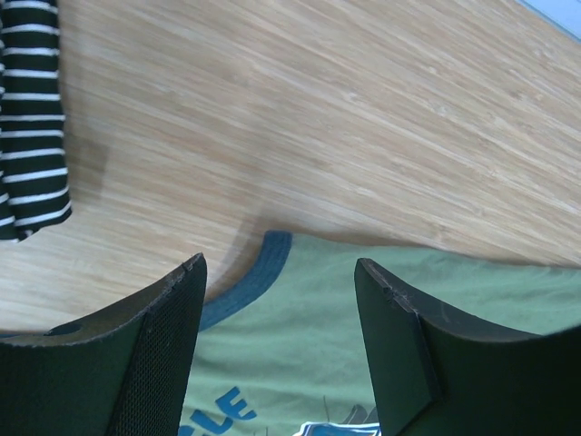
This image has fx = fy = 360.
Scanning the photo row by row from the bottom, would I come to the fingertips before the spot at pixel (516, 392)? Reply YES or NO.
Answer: NO
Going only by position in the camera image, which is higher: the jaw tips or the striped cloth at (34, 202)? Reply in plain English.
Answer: The striped cloth at (34, 202) is higher in the camera image.
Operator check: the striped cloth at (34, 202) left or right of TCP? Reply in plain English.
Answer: left
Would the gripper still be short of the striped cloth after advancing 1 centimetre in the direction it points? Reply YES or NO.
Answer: YES
